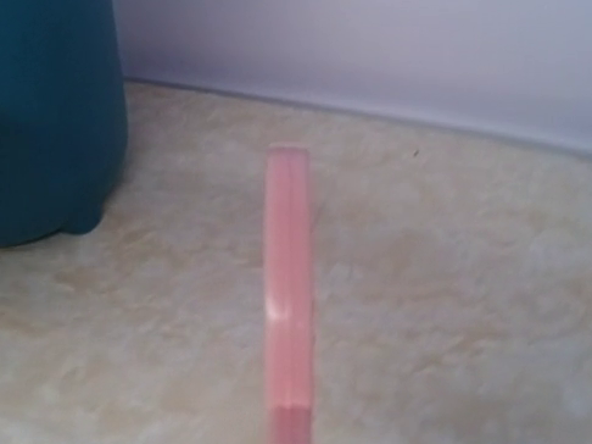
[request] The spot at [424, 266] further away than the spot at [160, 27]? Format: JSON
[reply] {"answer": false}
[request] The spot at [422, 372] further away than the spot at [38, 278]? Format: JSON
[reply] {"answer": false}
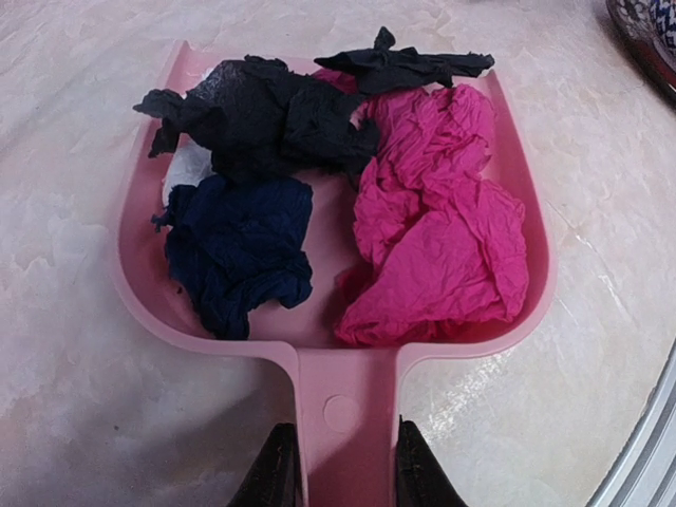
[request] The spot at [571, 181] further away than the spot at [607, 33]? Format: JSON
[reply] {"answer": false}
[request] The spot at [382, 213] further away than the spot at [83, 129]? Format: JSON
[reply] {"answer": false}
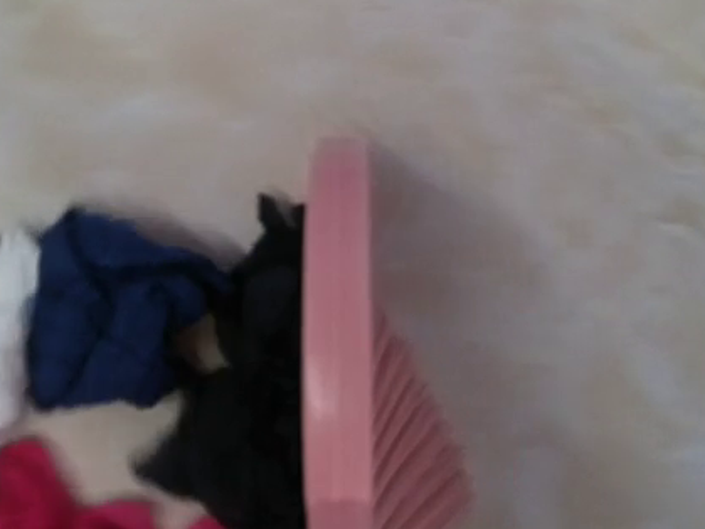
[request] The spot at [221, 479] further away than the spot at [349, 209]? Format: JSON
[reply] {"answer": true}
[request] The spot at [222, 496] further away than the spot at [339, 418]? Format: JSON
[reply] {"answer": true}
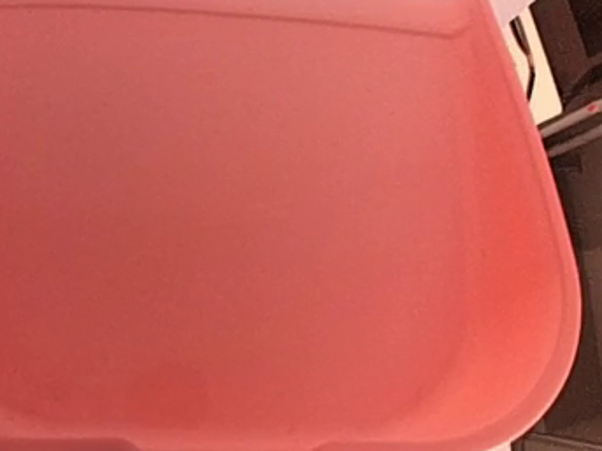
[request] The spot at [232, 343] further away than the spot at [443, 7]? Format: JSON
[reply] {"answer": false}
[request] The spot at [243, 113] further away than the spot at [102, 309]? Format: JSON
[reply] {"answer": true}
